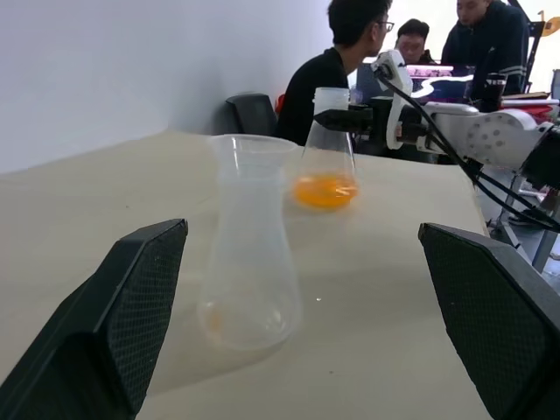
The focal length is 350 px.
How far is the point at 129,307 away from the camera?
6.3cm

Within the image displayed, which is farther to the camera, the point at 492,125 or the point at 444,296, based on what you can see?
the point at 492,125

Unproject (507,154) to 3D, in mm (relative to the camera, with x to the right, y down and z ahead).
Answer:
(234, -59, 351)

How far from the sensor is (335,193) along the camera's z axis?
47.7 cm

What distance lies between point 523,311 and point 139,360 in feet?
0.238

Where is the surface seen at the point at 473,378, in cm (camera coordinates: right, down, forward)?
(4.3, 3.7, 7.6)

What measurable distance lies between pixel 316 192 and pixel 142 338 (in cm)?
42.0

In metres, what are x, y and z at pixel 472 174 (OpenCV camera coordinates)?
(0.222, -0.042, 0.394)

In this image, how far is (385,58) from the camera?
0.401 metres

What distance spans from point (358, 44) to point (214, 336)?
1051 mm

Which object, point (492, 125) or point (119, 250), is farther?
point (492, 125)

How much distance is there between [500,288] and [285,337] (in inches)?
8.91

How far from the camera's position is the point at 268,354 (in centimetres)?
25.8

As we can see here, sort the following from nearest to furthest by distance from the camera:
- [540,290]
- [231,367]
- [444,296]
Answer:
[540,290], [444,296], [231,367]

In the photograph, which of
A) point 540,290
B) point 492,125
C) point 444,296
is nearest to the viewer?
point 540,290

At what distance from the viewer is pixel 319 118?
43.5 centimetres

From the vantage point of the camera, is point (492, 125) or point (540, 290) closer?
point (540, 290)

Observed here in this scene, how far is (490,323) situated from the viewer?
69 mm

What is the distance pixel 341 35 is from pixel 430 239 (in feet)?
3.682

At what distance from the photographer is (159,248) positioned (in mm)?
79

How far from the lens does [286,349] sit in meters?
0.264

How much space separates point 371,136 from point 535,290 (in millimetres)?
386

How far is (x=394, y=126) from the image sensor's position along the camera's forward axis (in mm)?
404
